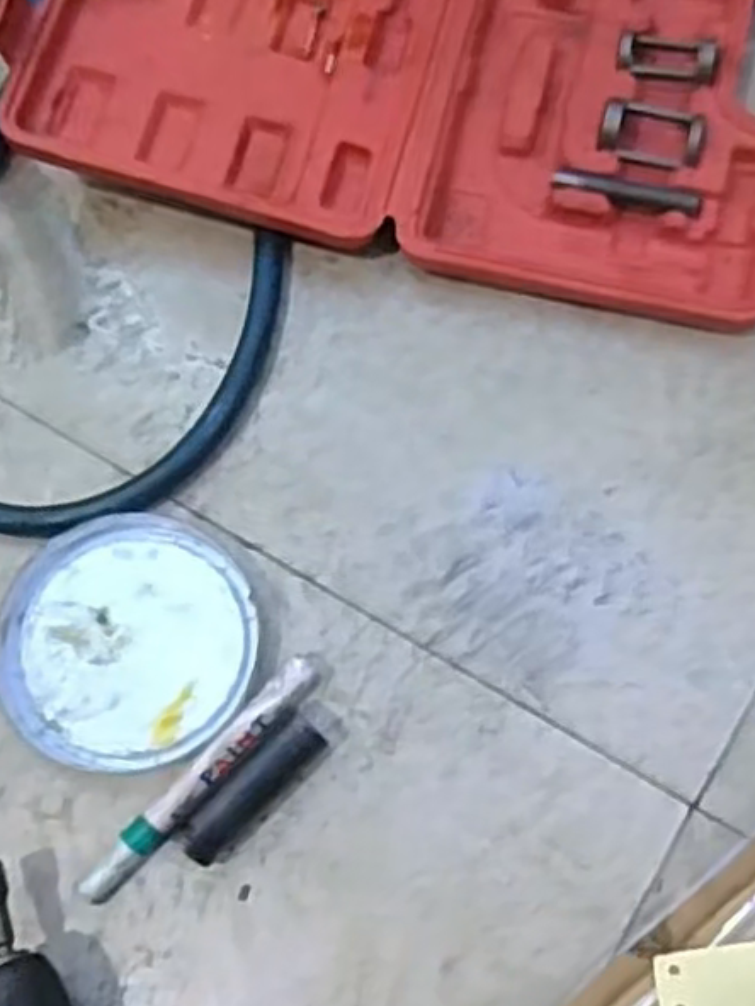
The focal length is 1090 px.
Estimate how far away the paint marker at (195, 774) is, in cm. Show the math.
Edge pixels: (316, 662), (82, 900)
Physical span across the view ≈ 15.3 cm
Apparent span = sqrt((316 - 82)^2 + (900 - 662)^2) = 334 px
Depth = focal length * physical span / apparent span = 1090 * 15.3 / 334 = 49.9 cm
